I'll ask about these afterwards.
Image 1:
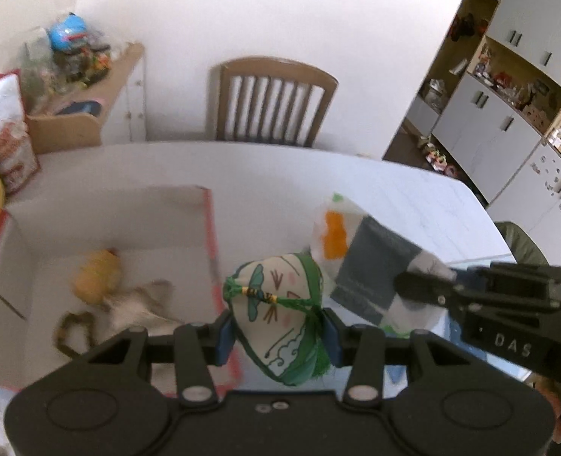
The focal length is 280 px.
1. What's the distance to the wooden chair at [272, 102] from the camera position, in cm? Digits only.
108
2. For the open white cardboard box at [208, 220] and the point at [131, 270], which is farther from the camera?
point at [131, 270]
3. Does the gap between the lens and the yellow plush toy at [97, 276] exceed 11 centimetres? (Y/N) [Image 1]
Y.
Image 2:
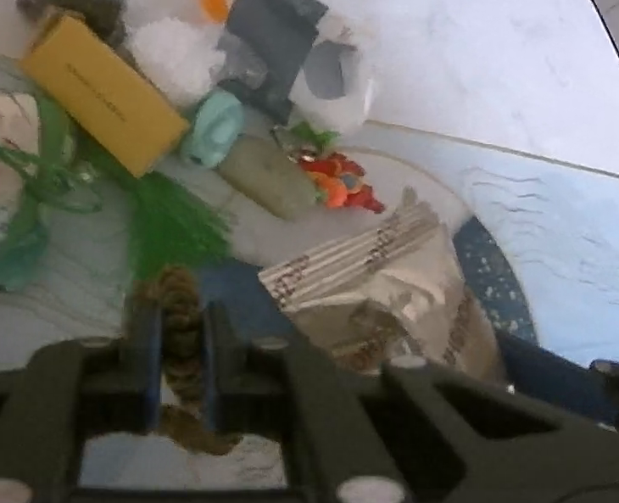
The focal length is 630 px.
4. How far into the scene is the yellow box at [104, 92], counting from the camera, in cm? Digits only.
24
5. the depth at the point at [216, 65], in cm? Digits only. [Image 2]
28
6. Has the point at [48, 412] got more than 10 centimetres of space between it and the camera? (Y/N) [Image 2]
N.
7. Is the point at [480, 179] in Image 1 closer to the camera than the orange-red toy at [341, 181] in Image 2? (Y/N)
N.
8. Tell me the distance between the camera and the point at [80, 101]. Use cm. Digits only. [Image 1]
50
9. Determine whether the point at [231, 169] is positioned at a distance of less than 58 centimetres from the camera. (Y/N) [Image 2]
Y.
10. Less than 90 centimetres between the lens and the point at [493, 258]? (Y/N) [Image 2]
Y.
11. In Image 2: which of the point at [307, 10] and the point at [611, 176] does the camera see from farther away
point at [611, 176]
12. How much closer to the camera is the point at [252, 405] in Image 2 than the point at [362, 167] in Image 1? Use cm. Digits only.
49
